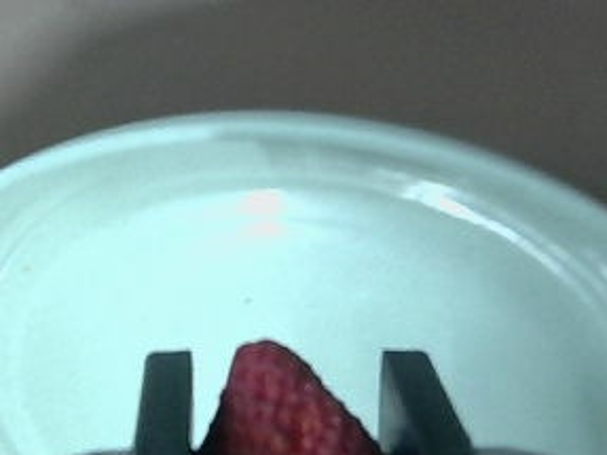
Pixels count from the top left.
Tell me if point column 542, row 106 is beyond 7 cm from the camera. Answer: Yes.
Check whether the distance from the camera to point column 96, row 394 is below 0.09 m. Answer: No.
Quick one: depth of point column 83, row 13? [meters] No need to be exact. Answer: Somewhere near 0.18 m.
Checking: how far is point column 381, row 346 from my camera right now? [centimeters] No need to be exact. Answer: That's 21 cm.
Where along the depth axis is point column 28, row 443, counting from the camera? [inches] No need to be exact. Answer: Estimated at 10 in.
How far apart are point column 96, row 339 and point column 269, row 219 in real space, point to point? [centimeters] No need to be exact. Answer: Straight line: 6 cm.
